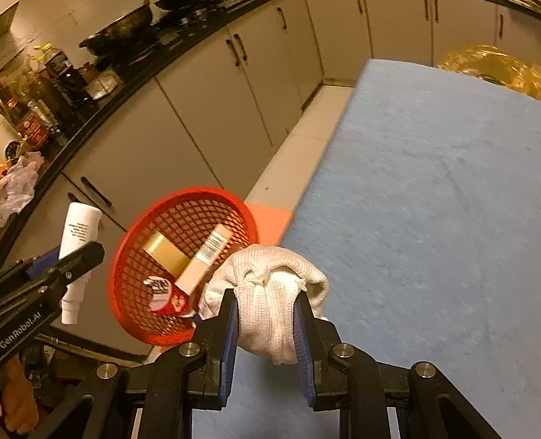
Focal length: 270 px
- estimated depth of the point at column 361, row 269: 24.4 cm.
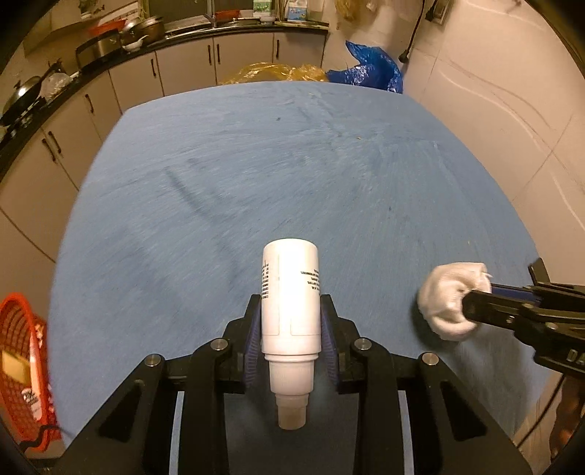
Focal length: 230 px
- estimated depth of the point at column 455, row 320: 11.3 cm.
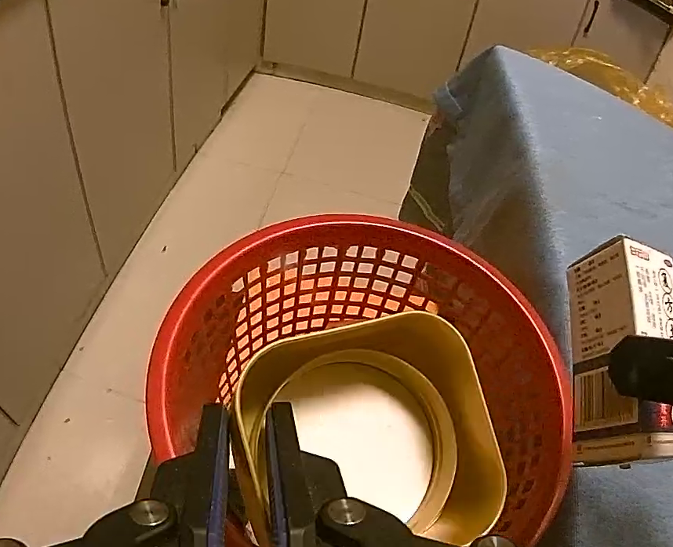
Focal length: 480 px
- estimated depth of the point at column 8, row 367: 66.5 cm.
